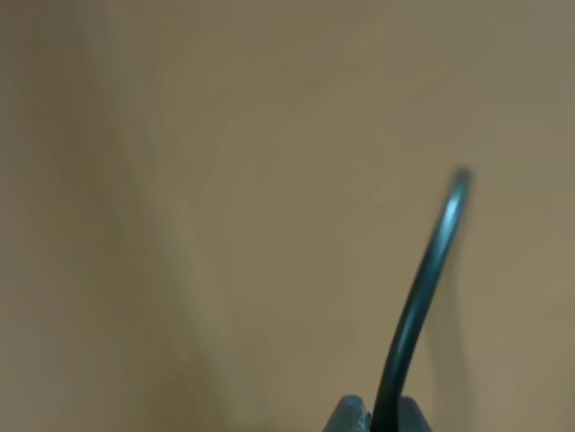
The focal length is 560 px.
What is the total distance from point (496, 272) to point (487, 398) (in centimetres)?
13.2

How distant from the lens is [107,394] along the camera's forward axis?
1.881ft

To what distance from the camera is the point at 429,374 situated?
49.2 centimetres

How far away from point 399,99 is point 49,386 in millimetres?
387

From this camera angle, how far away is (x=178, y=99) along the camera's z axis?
0.50 meters

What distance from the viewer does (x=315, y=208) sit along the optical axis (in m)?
0.48

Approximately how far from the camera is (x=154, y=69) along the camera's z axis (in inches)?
19.54

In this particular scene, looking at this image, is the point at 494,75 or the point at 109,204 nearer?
the point at 494,75

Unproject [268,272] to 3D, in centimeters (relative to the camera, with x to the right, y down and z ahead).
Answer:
(-1.6, 5.3, 53.9)

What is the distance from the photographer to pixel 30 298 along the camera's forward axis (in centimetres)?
50.6

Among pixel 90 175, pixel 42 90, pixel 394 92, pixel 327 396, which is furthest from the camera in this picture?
pixel 327 396

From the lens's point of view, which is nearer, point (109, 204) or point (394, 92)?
point (394, 92)

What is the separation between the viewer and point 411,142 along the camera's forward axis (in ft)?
1.33

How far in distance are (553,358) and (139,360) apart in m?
0.41

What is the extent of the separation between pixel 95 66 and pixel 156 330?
0.27 metres

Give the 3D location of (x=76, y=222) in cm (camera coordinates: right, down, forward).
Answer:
(-18.5, 0.6, 53.7)

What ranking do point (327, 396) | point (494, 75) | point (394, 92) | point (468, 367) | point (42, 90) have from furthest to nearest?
point (327, 396)
point (42, 90)
point (468, 367)
point (394, 92)
point (494, 75)

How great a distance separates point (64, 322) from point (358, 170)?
29.7 centimetres

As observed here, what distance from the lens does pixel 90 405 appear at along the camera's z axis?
55.8cm

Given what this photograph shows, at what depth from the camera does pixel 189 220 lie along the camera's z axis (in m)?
0.56

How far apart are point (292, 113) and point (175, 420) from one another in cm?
38.9

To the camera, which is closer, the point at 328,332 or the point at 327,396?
the point at 328,332

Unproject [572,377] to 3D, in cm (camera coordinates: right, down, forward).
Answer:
(22.8, 13.0, 41.9)
